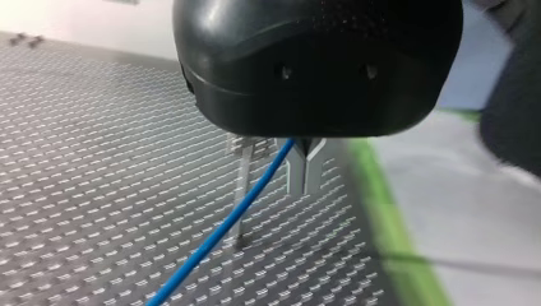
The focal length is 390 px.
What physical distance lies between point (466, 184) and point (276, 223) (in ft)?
1.079

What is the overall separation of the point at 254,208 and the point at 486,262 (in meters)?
0.260

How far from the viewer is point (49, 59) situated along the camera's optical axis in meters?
0.630

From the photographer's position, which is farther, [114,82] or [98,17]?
[98,17]

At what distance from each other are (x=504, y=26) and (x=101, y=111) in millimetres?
1038

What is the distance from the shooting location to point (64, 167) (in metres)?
0.420

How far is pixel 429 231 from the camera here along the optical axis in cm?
45.2

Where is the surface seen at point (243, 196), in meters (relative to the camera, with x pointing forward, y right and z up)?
(0.435, -0.036, -0.036)

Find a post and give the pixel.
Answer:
(240, 191)

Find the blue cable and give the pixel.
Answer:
(217, 235)

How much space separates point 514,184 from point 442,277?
316 mm

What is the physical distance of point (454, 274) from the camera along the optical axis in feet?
1.306

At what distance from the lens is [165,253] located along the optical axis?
351mm

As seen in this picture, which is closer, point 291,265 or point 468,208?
point 291,265

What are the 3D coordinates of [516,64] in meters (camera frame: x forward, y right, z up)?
(0.686, 0.426, 0.178)

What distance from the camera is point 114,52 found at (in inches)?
27.77

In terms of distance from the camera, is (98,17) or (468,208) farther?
(98,17)

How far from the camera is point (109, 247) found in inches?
13.49

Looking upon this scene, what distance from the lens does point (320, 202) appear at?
1.499ft
